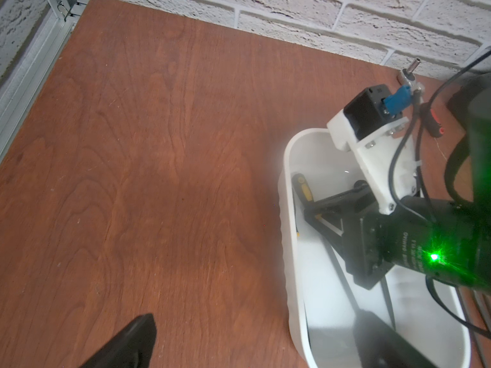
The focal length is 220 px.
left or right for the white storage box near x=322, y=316 right
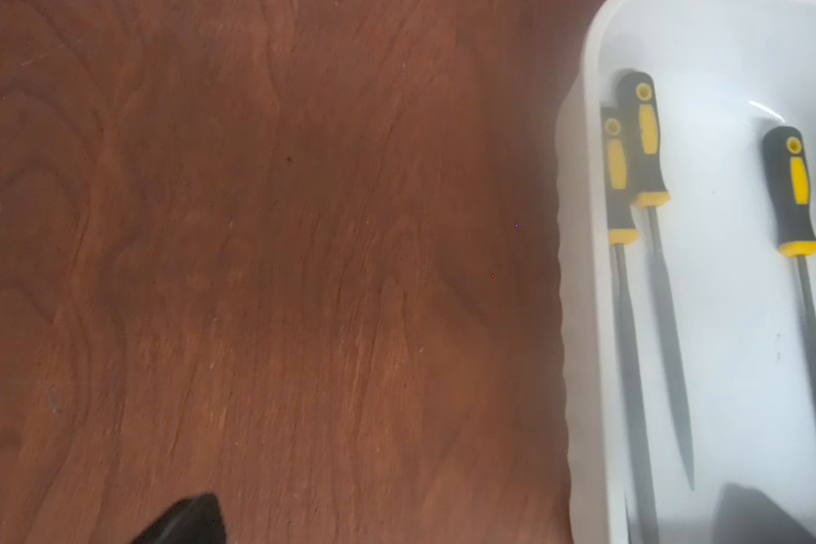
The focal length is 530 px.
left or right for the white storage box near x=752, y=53 right
